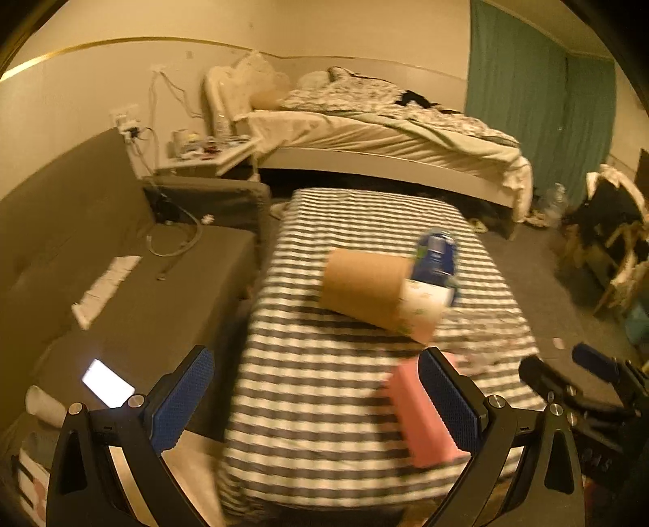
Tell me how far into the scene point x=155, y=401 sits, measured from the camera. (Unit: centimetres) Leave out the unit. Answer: 6.4
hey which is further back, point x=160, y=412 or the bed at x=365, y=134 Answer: bed at x=365, y=134
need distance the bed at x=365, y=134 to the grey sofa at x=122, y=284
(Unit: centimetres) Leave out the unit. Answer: 135.5
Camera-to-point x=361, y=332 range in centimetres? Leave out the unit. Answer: 28.4
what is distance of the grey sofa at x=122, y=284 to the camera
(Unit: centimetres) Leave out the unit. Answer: 59.9
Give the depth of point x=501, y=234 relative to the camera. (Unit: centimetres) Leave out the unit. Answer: 145.2
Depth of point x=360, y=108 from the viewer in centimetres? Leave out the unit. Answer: 121.2
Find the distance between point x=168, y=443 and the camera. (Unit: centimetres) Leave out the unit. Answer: 6.1
